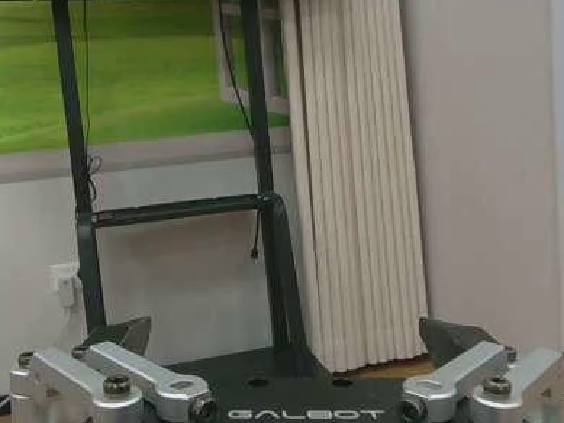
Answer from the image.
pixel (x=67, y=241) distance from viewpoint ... 163 centimeters.
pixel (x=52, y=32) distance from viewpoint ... 156 centimeters.
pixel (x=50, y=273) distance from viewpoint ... 163 centimeters.
